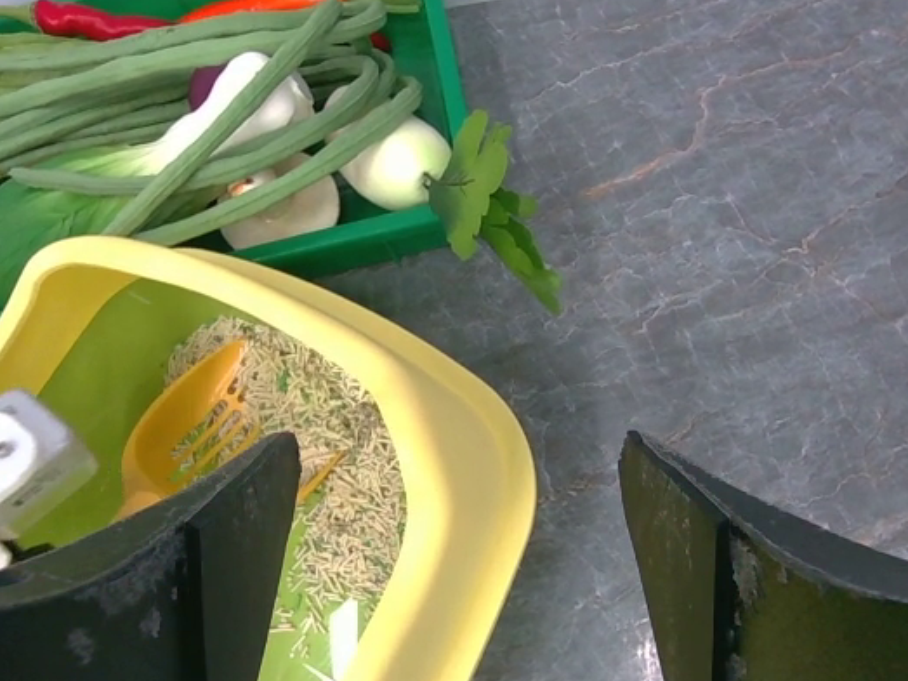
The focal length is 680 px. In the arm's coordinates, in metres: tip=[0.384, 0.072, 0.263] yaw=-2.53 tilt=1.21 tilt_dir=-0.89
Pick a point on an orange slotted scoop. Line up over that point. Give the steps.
Orange slotted scoop: at (197, 419)
Going straight down, the gripper lands at: (523, 520)
Error right in the picture ≈ -0.193 m
Error up in the picture ≈ 0.067 m
Picture right, in the arm's axes = (cos(yaw), sin(yaw)) = (cos(-2.53), sin(-2.53)) = (-0.819, -0.574)
Picture up, in the arm's axes = (-sin(yaw), cos(yaw)) = (0.574, -0.819)
Move = error right × picture right + error up × picture up = -0.193 × (-0.819, -0.574) + 0.067 × (0.574, -0.819) = (0.197, 0.056) m
Goal = tip + move = (0.384, 0.072) + (0.197, 0.056) = (0.581, 0.128) m
Distance to move = √(0.197² + 0.056²) = 0.205 m
Lined up to begin with (within 0.02 m)? 0.205 ≥ 0.02, so no
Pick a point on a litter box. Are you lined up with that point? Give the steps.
Litter box: at (92, 322)
Going straight down, the gripper lands at: (523, 520)
Error right in the picture ≈ -0.215 m
Error up in the picture ≈ 0.102 m
Picture right, in the arm's axes = (cos(yaw), sin(yaw)) = (cos(-2.53), sin(-2.53)) = (-0.819, -0.574)
Picture up, in the arm's axes = (-sin(yaw), cos(yaw)) = (0.574, -0.819)
Move = error right × picture right + error up × picture up = -0.215 × (-0.819, -0.574) + 0.102 × (0.574, -0.819) = (0.235, 0.040) m
Goal = tip + move = (0.384, 0.072) + (0.235, 0.040) = (0.619, 0.112) m
Distance to move = √(0.235² + 0.040²) = 0.238 m
Lined up (within 0.02 m)? 0.238 ≥ 0.02, so no
